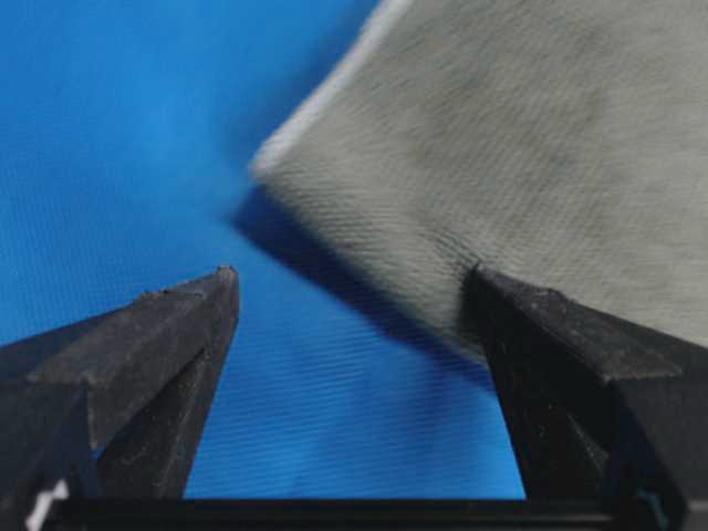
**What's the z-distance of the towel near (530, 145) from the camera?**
17.7 cm.

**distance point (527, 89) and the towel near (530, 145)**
1.6 cm.

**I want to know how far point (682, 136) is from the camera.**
18.1 cm.

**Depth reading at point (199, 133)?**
18.0 cm.

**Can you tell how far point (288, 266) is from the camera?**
17.3 cm.

